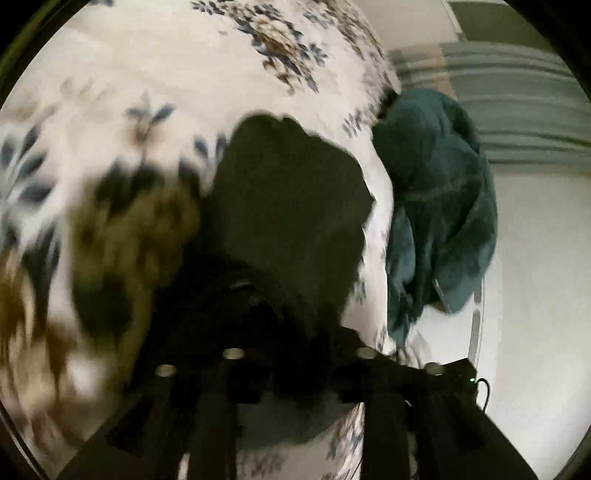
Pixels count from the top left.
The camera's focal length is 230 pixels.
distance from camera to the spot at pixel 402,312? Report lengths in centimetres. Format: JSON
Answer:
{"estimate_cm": 60.4}
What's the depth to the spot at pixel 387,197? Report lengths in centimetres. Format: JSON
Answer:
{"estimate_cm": 51.9}
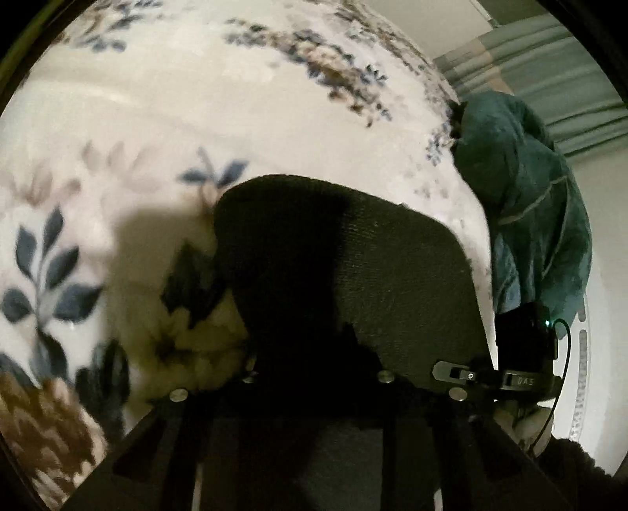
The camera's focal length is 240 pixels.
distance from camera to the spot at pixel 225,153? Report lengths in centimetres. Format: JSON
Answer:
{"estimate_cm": 13.7}
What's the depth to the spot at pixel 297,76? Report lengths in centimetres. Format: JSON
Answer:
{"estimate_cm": 19.6}
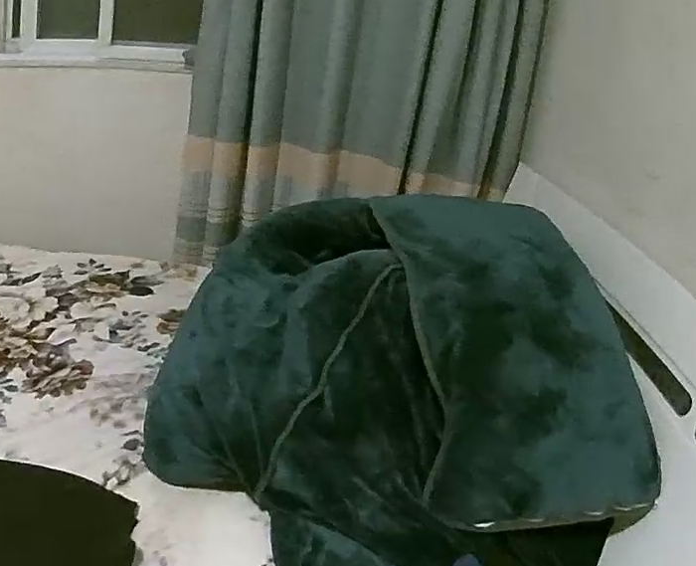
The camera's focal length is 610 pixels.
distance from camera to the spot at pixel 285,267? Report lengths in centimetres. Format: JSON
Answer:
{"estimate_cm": 109.1}
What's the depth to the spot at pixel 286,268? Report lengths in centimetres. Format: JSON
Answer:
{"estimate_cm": 109.1}
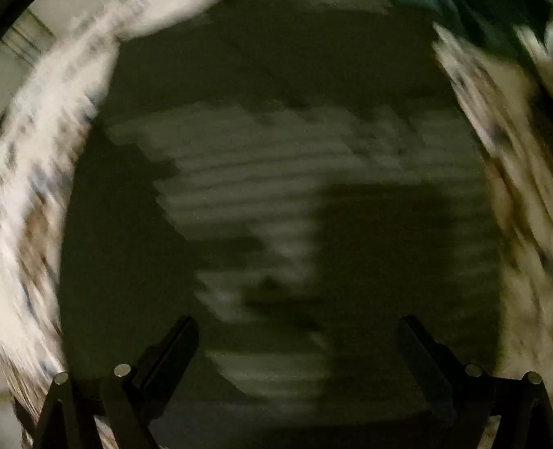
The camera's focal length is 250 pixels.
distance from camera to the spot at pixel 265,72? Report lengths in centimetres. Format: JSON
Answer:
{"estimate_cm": 24.6}
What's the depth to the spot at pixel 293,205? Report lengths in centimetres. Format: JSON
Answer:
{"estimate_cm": 20.7}
